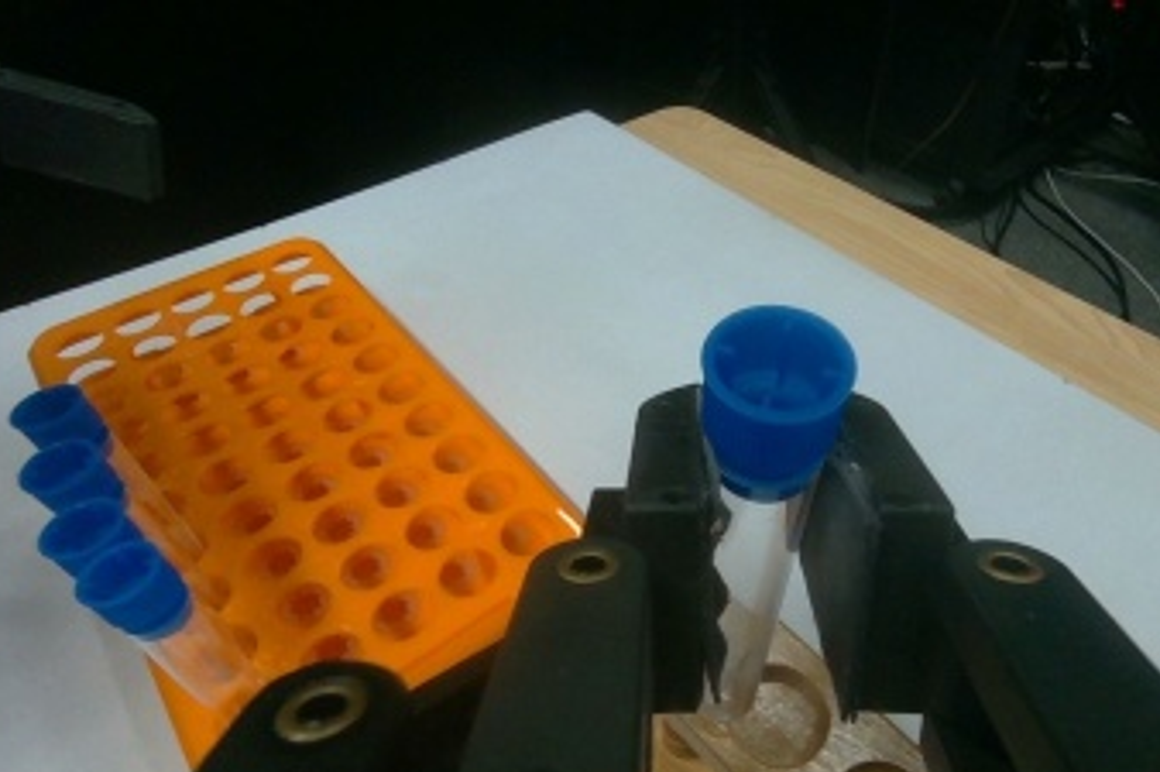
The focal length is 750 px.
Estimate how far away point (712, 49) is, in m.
1.515
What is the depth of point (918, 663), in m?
0.078
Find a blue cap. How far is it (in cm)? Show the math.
Pixel: (128, 585)
Edges: (99, 557), (174, 632)
Span in the image = √((174 − 99)² + (632 − 557)²) = 106 px
Actual span ≈ 2.2 cm
Depth = focal length × actual span ÷ span in the image = 750 × 2.2 ÷ 106 = 15.6 cm
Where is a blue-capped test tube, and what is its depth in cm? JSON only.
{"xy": [777, 351], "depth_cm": 6.8}
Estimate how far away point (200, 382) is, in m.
0.291
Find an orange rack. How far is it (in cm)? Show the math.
Pixel: (362, 499)
Edges: (199, 541), (433, 360)
Span in the image = √((433 − 199)² + (541 − 360)²) = 296 px
Actual span ≈ 10.3 cm
Depth = focal length × actual span ÷ span in the image = 750 × 10.3 ÷ 296 = 26.1 cm
